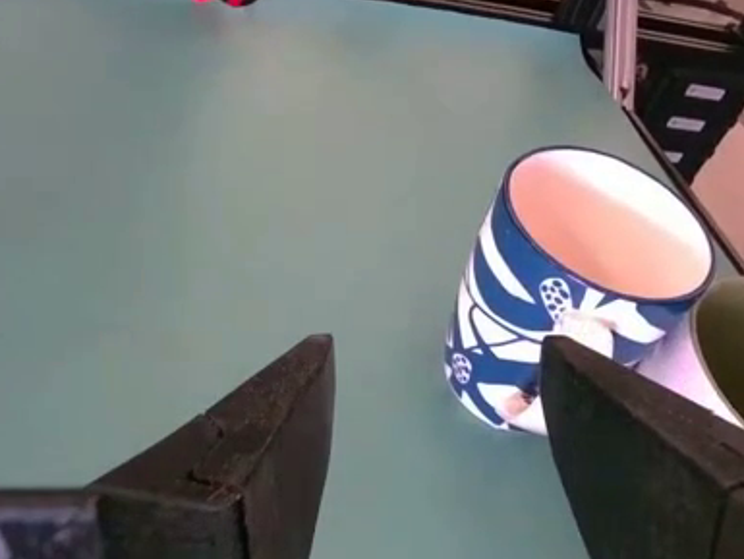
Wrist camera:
what side of the gripper is the blue-and-white patterned mug on, horizontally speaking, in this image?
1. right
2. left
Answer: 1
Would the gripper fingertips undershoot the blue-and-white patterned mug given a forward move of 3.1in?
1. No
2. Yes
Answer: 2
